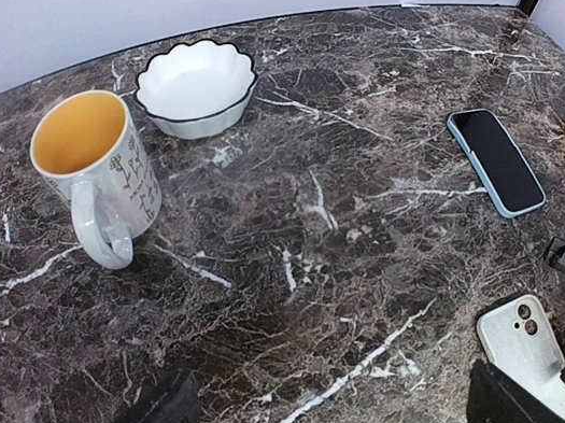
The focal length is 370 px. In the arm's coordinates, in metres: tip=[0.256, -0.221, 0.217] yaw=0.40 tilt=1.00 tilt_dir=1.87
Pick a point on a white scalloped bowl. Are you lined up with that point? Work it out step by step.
White scalloped bowl: pixel (197, 86)
Where the gripper would land if it went straight down: (295, 401)
Error right in the picture ≈ -0.132 m
Error up in the picture ≈ 0.332 m
Picture right, in the arm's axes = (cos(yaw), sin(yaw)) = (cos(0.40), sin(0.40)) = (0.921, 0.389)
Picture up, in the arm's axes = (-sin(yaw), cos(yaw)) = (-0.389, 0.921)
Move = error right · picture right + error up · picture up = -0.132 · (0.921, 0.389) + 0.332 · (-0.389, 0.921) = (-0.251, 0.254) m
Target = tip + move = (0.256, -0.221) + (-0.251, 0.254) = (0.005, 0.033) m
Distance to move = √((-0.251)² + 0.254²) = 0.357 m
Lined up (within 0.02 m)? 0.357 ≥ 0.02, so no
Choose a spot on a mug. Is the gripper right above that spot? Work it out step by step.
Mug: pixel (87, 150)
Where the gripper would land if it went straight down: (295, 401)
Error right in the picture ≈ -0.199 m
Error up in the picture ≈ 0.184 m
Picture right, in the arm's axes = (cos(yaw), sin(yaw)) = (cos(0.40), sin(0.40)) = (0.921, 0.389)
Picture up, in the arm's axes = (-sin(yaw), cos(yaw)) = (-0.389, 0.921)
Move = error right · picture right + error up · picture up = -0.199 · (0.921, 0.389) + 0.184 · (-0.389, 0.921) = (-0.255, 0.092) m
Target = tip + move = (0.256, -0.221) + (-0.255, 0.092) = (0.001, -0.129) m
Distance to move = √((-0.255)² + 0.092²) = 0.271 m
Lined up (within 0.02 m)? 0.271 ≥ 0.02, so no
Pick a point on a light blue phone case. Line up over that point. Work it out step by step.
Light blue phone case: pixel (503, 210)
Where the gripper would land if it went straight down: (295, 401)
Error right in the picture ≈ 0.222 m
Error up in the picture ≈ 0.185 m
Picture right, in the arm's axes = (cos(yaw), sin(yaw)) = (cos(0.40), sin(0.40)) = (0.921, 0.389)
Picture up, in the arm's axes = (-sin(yaw), cos(yaw)) = (-0.389, 0.921)
Move = error right · picture right + error up · picture up = 0.222 · (0.921, 0.389) + 0.185 · (-0.389, 0.921) = (0.132, 0.257) m
Target = tip + move = (0.256, -0.221) + (0.132, 0.257) = (0.388, 0.036) m
Distance to move = √(0.132² + 0.257²) = 0.289 m
Lined up before the move (within 0.02 m)? 0.289 ≥ 0.02, so no
